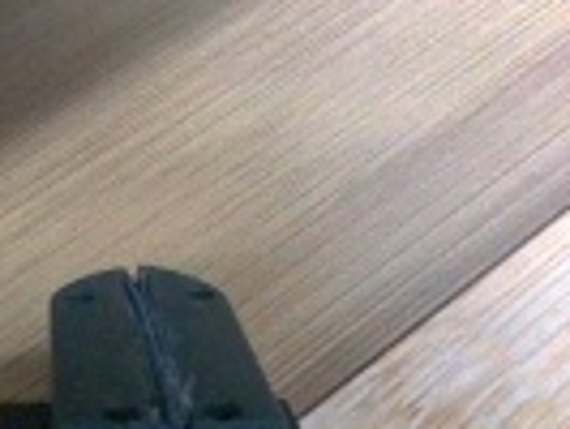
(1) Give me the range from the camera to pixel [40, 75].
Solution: 5.7 inches
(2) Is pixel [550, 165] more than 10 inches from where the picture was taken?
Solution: no
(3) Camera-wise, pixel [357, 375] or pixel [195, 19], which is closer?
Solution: pixel [357, 375]
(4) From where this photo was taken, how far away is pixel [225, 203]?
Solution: 5.2 inches
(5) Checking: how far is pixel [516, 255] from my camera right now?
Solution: 4.8 inches
